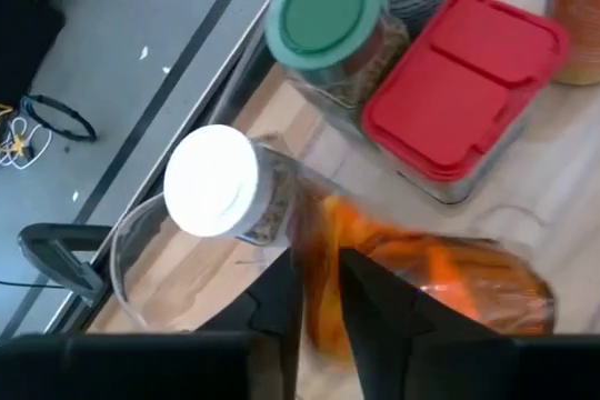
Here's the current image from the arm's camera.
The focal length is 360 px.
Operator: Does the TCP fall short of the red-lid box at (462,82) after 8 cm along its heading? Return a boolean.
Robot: False
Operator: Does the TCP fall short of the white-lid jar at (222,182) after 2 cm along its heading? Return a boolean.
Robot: True
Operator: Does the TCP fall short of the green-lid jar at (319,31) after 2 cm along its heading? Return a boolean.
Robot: True
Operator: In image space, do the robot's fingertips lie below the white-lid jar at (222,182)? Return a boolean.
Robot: True
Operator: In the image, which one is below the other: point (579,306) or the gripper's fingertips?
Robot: Point (579,306)
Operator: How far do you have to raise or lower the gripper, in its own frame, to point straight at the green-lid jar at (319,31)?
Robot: 6.9 cm up
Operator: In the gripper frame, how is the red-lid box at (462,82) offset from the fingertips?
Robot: 5.2 cm to the right / 5.2 cm up / 3.9 cm forward
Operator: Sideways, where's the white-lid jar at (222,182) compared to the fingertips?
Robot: 3.5 cm to the left
